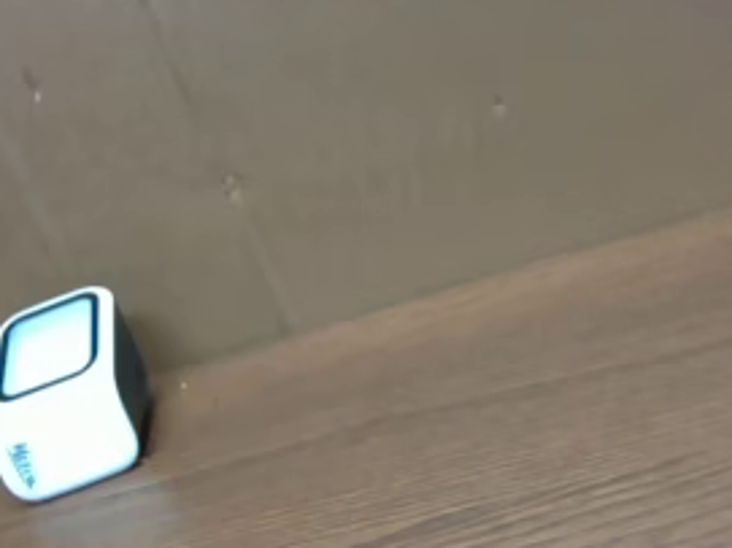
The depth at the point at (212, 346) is 681 mm.
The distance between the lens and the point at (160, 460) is 553 mm.
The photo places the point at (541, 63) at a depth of 575 mm.
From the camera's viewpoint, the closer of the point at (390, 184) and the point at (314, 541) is the point at (314, 541).
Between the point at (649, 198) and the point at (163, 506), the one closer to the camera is the point at (163, 506).
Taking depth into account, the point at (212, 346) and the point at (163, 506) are 193 mm apart.
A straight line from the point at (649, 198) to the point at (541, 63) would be 120 mm long.
